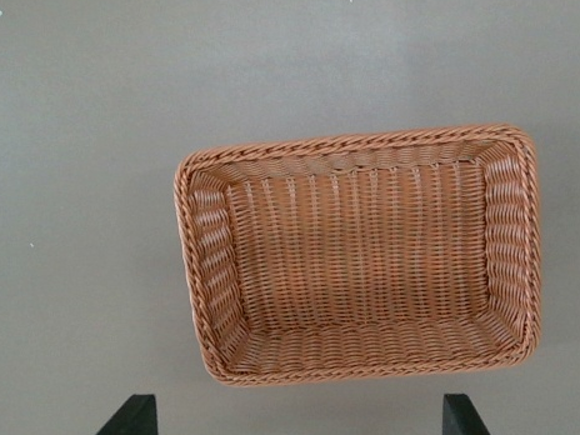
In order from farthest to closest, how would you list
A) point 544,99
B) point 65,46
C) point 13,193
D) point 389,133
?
point 13,193, point 65,46, point 544,99, point 389,133

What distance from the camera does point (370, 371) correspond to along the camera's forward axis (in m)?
0.475

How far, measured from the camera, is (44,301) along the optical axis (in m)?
0.571

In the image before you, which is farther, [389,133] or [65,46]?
[65,46]

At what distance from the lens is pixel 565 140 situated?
0.480 meters

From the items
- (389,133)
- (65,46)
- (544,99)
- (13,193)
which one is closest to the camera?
(389,133)

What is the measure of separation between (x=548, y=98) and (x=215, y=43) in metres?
0.345

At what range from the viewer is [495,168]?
47.3cm

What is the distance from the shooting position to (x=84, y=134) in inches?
20.98

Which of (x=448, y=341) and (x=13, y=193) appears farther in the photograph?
(x=13, y=193)

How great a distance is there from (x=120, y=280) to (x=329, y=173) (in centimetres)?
26.3

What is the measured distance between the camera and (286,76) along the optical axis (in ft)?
1.641

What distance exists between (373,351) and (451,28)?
0.339m

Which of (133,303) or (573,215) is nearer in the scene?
(573,215)

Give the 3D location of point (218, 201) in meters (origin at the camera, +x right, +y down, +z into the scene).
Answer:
(-0.074, -0.016, 0.512)

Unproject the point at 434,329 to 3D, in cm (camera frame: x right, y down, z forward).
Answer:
(15.6, 12.1, 51.0)

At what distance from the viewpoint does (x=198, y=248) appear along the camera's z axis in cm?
47.9

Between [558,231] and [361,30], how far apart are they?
0.974ft

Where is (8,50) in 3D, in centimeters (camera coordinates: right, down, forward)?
(-29.1, -17.3, 52.6)

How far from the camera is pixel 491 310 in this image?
0.508 m

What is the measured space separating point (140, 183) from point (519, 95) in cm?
40.8

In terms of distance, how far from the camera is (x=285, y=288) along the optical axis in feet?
1.756

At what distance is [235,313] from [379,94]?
279 mm
